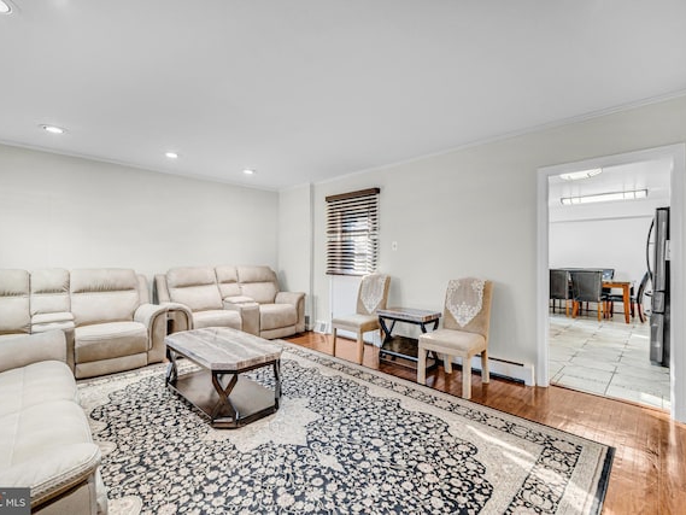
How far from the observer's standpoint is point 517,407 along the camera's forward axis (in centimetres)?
280

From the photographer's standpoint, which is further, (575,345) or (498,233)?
(575,345)

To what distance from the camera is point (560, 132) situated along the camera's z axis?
314 centimetres

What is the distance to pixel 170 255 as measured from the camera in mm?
4809

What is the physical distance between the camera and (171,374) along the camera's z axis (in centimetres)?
307

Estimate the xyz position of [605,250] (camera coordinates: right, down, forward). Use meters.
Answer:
(6.09, -0.17, 7.75)

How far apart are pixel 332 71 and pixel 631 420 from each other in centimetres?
350

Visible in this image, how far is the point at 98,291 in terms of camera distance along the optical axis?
152 inches

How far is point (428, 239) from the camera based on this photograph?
4.10 meters

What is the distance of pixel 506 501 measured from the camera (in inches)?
67.5

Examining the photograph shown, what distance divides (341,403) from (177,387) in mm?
1494

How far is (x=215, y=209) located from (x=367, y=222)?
2547 mm

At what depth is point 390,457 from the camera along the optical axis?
2.04 metres

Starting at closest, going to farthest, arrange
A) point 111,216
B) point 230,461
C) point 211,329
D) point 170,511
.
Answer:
point 170,511 → point 230,461 → point 211,329 → point 111,216

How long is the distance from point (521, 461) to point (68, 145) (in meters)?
5.27

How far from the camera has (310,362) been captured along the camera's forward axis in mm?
3815

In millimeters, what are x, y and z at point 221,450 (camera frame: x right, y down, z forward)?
(-796, 1253, 2082)

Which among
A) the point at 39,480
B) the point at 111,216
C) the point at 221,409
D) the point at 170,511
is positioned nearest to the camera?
the point at 39,480

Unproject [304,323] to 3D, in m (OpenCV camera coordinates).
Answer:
(-0.65, 1.10, 5.37)

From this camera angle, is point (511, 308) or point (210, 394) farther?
point (511, 308)

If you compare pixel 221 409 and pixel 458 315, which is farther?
pixel 458 315

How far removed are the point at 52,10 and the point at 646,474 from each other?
4.21 metres

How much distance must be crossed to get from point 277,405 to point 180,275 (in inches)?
113
